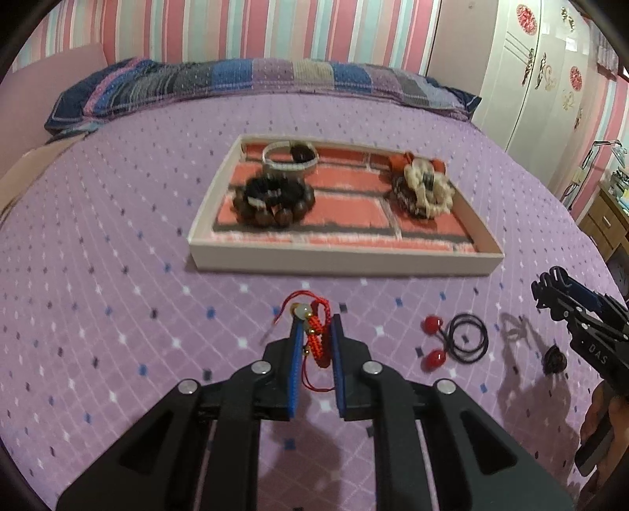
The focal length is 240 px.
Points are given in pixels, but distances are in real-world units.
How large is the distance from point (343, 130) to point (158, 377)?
0.550 m

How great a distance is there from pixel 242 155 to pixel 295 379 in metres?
0.365

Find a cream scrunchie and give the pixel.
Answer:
[427, 186]

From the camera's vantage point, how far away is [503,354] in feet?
0.556

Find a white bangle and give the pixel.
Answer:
[289, 157]

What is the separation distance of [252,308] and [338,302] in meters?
0.072

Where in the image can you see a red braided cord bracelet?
(314, 337)

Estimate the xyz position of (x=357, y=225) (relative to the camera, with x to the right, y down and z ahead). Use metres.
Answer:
(0.048, -0.037, 0.270)

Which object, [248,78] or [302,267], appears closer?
[302,267]

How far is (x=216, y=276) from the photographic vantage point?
20.4 centimetres

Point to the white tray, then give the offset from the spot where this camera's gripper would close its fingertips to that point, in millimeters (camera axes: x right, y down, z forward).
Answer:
(339, 259), offset (21, -34, 73)

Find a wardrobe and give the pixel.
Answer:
[541,79]

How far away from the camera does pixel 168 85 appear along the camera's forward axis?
66.0cm

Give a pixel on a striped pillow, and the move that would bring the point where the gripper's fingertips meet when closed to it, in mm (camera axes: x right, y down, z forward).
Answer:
[254, 83], offset (-232, -711, 609)

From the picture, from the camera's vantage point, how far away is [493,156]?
0.626 metres

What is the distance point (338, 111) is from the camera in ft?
2.114

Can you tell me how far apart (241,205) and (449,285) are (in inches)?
9.32

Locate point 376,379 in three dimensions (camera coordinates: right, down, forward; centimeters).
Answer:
(2.0, 3.8, 6.8)

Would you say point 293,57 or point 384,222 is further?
point 293,57

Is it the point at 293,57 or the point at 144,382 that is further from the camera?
the point at 293,57

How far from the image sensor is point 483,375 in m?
0.155

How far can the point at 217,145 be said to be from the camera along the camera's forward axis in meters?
0.390

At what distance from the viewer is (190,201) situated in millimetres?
273
